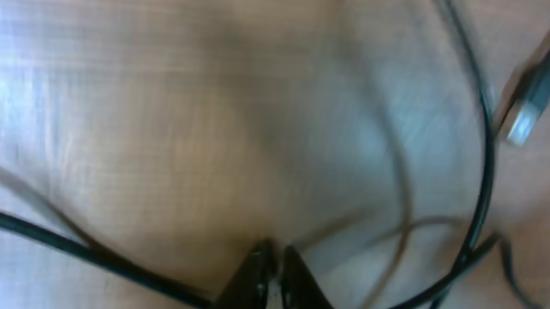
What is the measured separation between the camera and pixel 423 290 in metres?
0.13

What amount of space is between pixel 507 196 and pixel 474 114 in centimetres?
4.9

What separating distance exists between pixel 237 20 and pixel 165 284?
80mm

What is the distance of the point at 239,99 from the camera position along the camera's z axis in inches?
3.34

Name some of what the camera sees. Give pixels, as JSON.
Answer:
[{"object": "cable", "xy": [78, 248]}]

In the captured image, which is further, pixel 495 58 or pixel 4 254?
pixel 495 58

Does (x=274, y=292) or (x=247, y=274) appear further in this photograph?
(x=274, y=292)

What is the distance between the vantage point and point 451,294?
136 millimetres

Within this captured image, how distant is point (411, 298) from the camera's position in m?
0.13

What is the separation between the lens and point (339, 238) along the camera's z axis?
107mm

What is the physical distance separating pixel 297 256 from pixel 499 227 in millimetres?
115

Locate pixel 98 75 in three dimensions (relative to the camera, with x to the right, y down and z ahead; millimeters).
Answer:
(-44, -19, 72)

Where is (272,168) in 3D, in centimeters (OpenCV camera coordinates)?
(-0.1, 0.4, 9.3)

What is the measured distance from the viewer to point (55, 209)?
0.07 m

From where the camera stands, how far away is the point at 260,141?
0.09m

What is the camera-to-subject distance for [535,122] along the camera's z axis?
5.12 inches

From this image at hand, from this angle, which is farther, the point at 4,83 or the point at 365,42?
the point at 365,42

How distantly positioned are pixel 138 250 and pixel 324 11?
0.292ft
